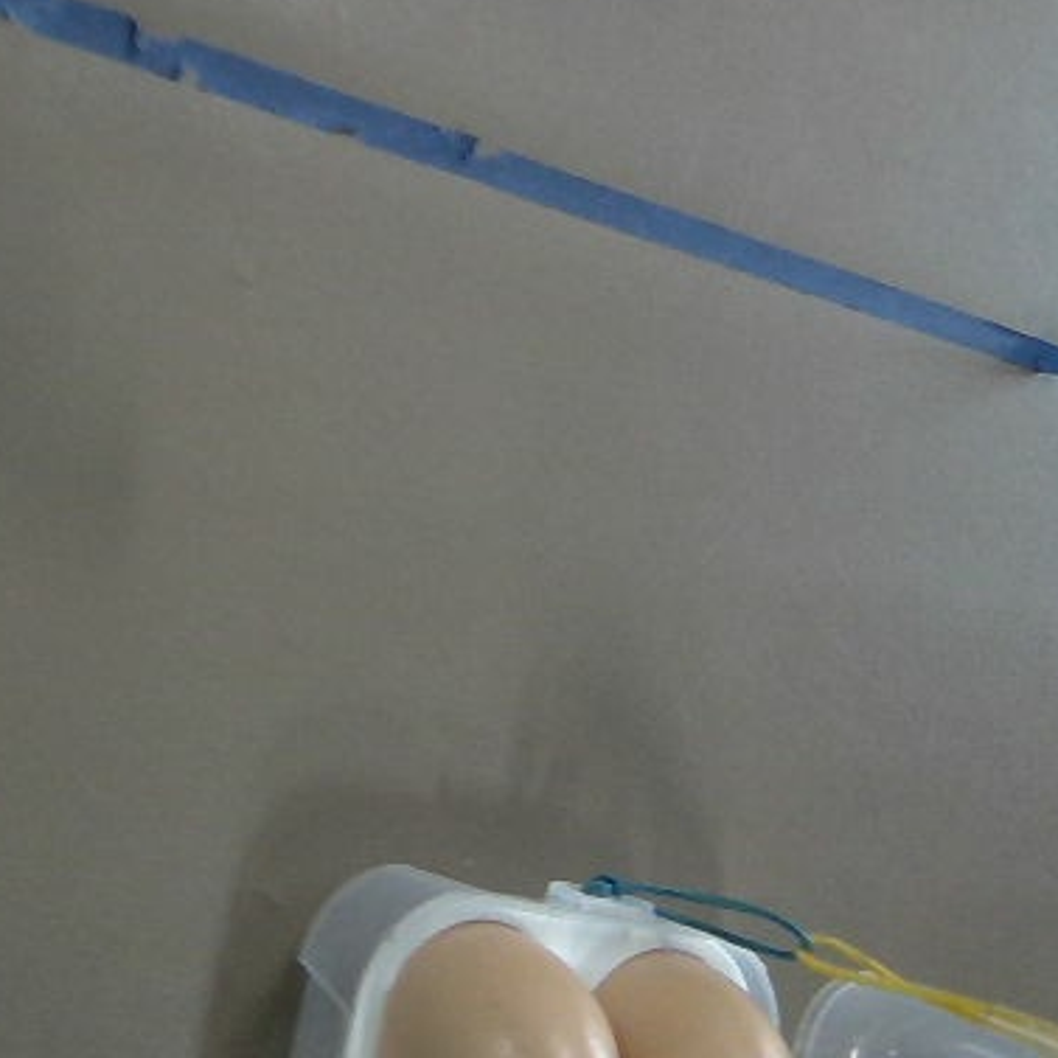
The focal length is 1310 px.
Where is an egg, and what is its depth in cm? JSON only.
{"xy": [481, 989], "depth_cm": 23.9}
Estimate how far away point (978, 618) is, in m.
0.38
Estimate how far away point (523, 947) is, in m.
0.25
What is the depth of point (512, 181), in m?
0.31
